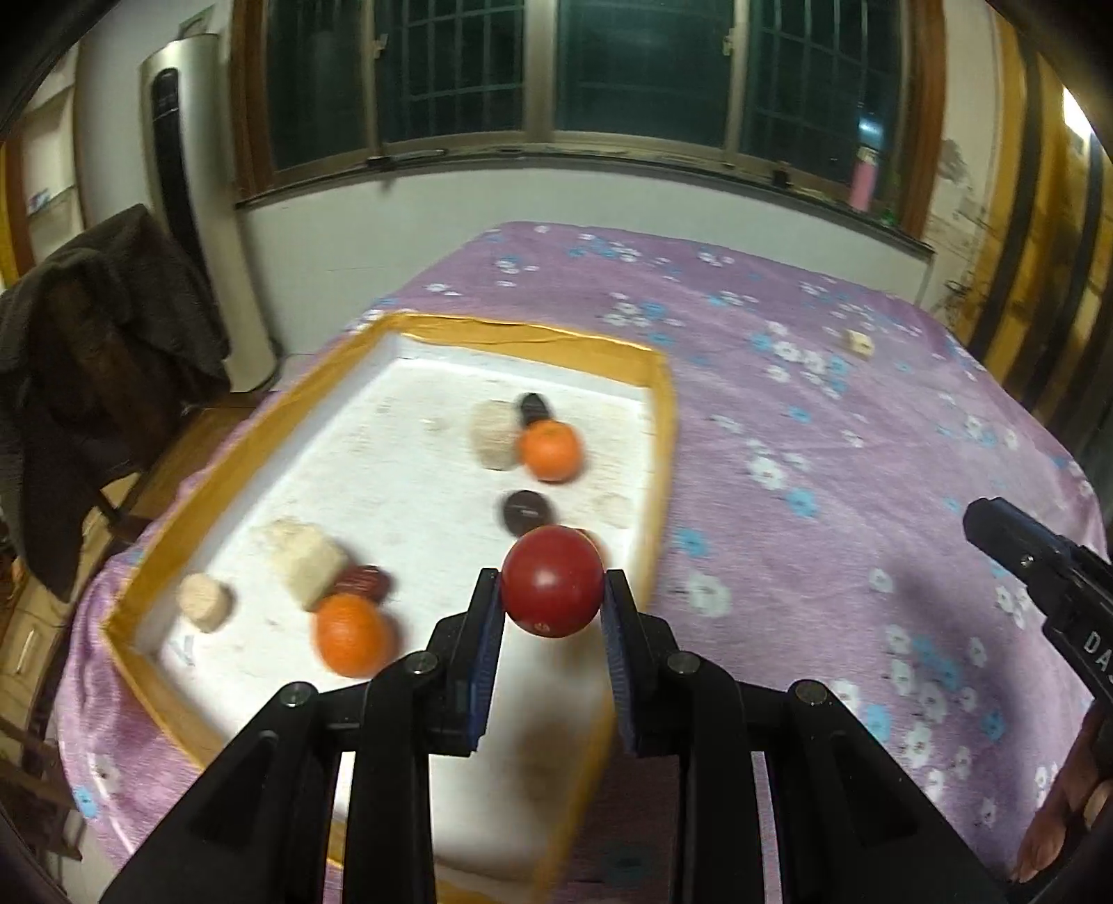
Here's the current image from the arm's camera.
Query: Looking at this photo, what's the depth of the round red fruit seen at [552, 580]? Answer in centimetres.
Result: About 10 centimetres
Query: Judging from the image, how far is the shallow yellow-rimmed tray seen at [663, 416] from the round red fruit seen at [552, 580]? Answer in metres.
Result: About 0.14 metres
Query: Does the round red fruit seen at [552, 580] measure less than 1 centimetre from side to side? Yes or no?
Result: No
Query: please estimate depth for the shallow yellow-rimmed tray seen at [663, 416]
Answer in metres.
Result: About 0.22 metres
